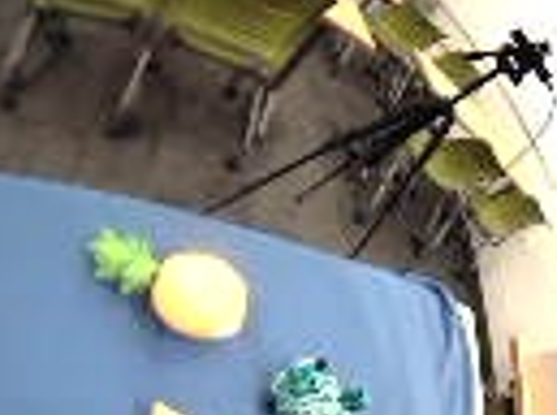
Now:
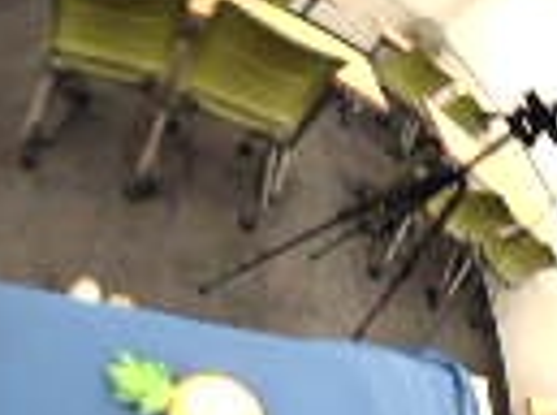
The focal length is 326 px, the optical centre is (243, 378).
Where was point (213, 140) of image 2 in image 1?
[197, 83]
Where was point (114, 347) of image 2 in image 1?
[99, 226]
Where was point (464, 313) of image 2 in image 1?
[447, 265]
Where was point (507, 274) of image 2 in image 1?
[491, 228]
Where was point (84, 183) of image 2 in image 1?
[63, 122]
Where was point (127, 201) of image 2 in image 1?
[108, 139]
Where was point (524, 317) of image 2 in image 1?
[508, 273]
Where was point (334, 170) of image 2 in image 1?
[322, 117]
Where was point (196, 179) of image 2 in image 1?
[179, 119]
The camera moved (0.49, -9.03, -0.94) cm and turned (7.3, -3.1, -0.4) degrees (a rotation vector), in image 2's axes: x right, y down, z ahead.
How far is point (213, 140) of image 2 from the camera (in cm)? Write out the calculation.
Same point in image 1: (197, 83)
Lens distortion: too large to triangulate
Depth ≈ 153.6 cm
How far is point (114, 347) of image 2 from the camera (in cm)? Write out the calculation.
Same point in image 1: (99, 226)
Lens distortion: too large to triangulate
Depth ≈ 36.2 cm
